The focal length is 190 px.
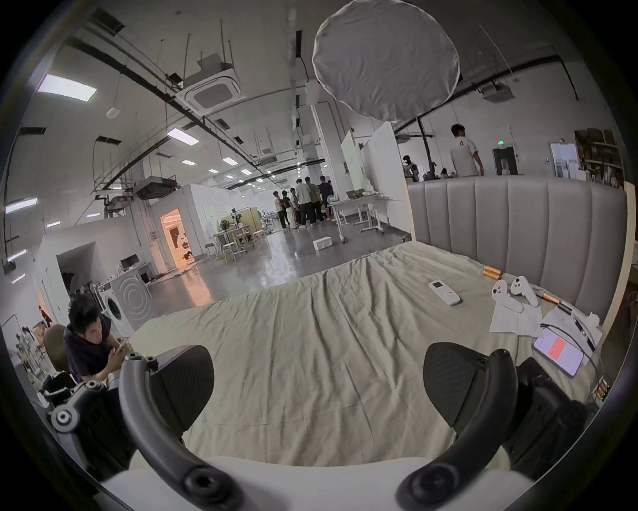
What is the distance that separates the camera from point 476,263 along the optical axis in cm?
60.4

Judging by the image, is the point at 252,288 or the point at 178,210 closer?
the point at 252,288

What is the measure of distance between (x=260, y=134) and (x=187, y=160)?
330.6 centimetres

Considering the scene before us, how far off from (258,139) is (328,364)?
8.737 metres

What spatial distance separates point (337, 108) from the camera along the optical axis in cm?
509.9

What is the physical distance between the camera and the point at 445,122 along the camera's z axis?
19.852ft

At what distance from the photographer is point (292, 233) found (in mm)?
6084

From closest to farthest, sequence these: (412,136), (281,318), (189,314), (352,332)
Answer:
(352,332)
(281,318)
(189,314)
(412,136)

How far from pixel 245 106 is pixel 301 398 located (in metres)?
7.618

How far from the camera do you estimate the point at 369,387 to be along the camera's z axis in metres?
0.330

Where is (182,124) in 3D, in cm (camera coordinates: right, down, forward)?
(-355.4, -341.8, 325.3)

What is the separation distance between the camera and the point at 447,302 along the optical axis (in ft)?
1.583

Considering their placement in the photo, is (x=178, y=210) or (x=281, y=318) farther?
(x=178, y=210)

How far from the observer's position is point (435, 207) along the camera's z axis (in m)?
0.808

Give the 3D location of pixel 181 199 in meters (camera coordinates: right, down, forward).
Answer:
(-5.323, -2.175, 5.804)

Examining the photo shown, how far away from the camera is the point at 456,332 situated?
0.375 m

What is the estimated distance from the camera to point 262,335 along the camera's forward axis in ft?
1.997

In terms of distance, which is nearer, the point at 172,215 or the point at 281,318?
the point at 281,318

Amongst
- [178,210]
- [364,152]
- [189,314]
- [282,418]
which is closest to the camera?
[282,418]

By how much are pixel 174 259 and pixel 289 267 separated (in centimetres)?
616.1

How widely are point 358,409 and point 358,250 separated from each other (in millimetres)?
2667

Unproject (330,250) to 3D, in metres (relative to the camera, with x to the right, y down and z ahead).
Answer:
(0.188, -0.091, 3.262)

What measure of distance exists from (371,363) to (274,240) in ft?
18.432
